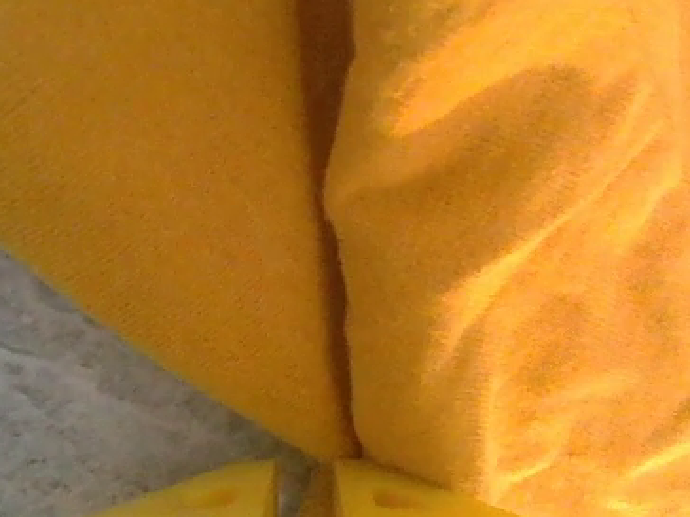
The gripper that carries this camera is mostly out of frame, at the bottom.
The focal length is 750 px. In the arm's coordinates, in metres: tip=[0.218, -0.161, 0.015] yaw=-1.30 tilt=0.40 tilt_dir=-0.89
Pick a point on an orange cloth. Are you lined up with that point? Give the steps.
Orange cloth: pixel (493, 144)
Where the gripper would land: (300, 493)
Gap right in the image: about 0.020 m
Gap up in the image: about 0.045 m
Image right, in the arm's axes = (cos(yaw), sin(yaw)) = (cos(-1.30), sin(-1.30)) = (0.267, -0.964)
Image up, in the arm's axes = (-sin(yaw), cos(yaw)) = (0.964, 0.267)
Move = gap right * image right + gap up * image up = 0.020 * (0.267, -0.964) + 0.045 * (0.964, 0.267) = (0.049, -0.007) m
Target = tip + move = (0.218, -0.161) + (0.049, -0.007) = (0.267, -0.168) m
Length of the move = sqrt(0.049^2 + (-0.007)^2) = 0.049 m
Lined up (within 0.02 m)? 0.049 >= 0.02, so no
